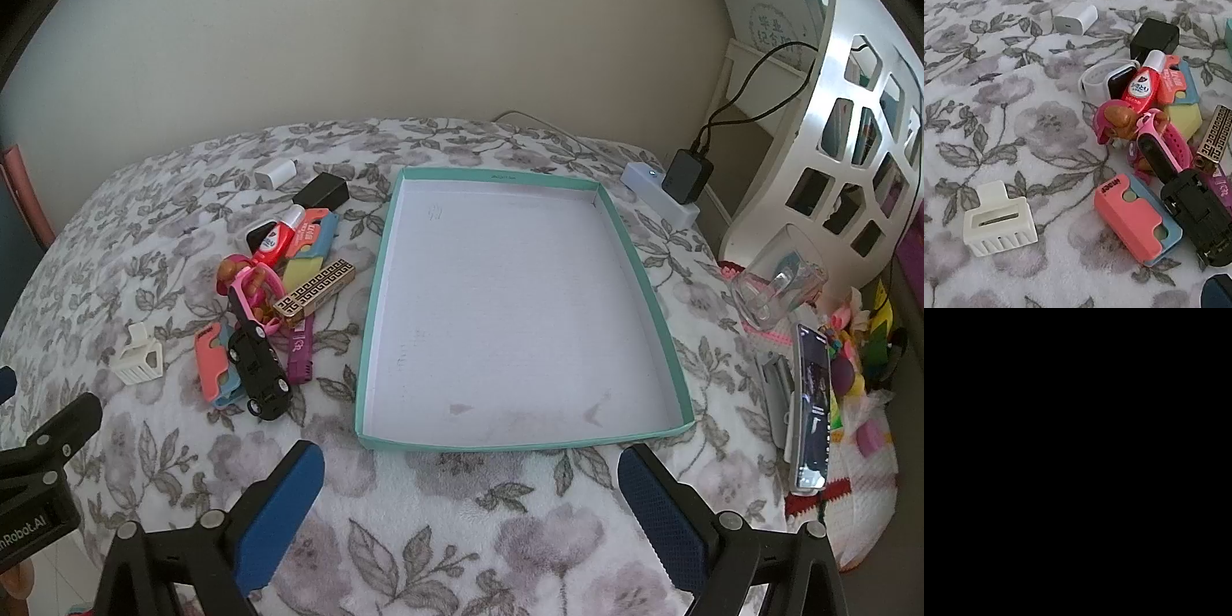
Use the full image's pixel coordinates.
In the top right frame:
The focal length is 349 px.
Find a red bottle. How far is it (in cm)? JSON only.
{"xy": [1143, 81], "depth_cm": 30.1}
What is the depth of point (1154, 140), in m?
0.248
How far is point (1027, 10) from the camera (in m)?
0.469
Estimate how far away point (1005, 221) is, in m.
0.247
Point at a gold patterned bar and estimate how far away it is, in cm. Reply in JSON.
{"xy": [1217, 138], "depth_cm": 25.9}
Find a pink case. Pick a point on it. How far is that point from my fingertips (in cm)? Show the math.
Where the fingertips would meet: pixel (1052, 268), depth: about 13.1 cm
Pink case: pixel (1131, 214), depth: about 24.2 cm
Ahead = object depth - fingertip depth = 24.2 - 13.1 = 11.1 cm
Right of the fingertips: about 5.6 cm
Down from the fingertips: about -0.8 cm
Straight-line distance = sqrt(ahead^2 + right^2 + down^2) = sqrt(11.1^2 + 5.6^2 + (-0.8)^2) = 12.5 cm
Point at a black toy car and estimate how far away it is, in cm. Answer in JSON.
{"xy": [1203, 222], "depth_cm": 22.3}
